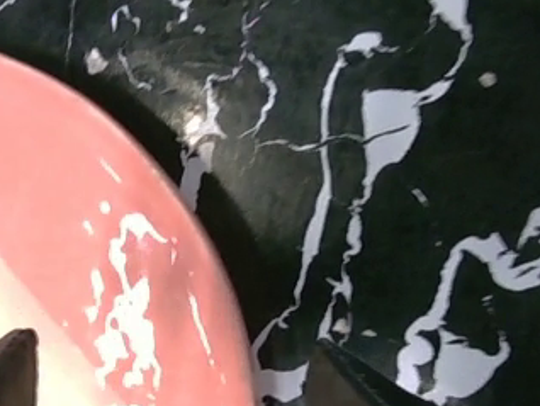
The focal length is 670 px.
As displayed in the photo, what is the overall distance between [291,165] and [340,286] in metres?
0.03

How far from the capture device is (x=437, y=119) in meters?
0.16

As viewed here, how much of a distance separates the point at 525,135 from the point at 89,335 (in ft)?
0.41

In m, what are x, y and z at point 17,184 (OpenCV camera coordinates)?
(-0.072, -0.006, 0.185)

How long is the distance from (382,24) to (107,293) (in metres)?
0.10

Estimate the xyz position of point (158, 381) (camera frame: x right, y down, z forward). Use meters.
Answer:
(-0.031, 0.050, 0.181)

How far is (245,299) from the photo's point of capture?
0.18 metres

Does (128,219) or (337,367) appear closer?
(337,367)

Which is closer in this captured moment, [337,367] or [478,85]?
[337,367]

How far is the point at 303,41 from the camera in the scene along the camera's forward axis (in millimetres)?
168

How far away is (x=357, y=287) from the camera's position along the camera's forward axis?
172 millimetres

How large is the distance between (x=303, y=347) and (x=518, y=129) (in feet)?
0.24

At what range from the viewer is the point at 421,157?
164mm

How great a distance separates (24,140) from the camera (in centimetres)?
18.0

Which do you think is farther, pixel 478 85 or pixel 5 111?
pixel 5 111

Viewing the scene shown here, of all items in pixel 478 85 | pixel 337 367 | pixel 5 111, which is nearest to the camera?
pixel 337 367

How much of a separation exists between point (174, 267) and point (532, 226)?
0.09 meters

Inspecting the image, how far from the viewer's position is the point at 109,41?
180 millimetres

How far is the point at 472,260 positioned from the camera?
16.4cm

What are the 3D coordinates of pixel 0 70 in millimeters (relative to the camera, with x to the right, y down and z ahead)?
(-73, -36, 175)

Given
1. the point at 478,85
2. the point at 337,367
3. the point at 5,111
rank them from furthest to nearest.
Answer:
the point at 5,111 > the point at 478,85 > the point at 337,367

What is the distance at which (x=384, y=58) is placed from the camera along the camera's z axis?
0.16m

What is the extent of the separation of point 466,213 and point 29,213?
4.59 inches
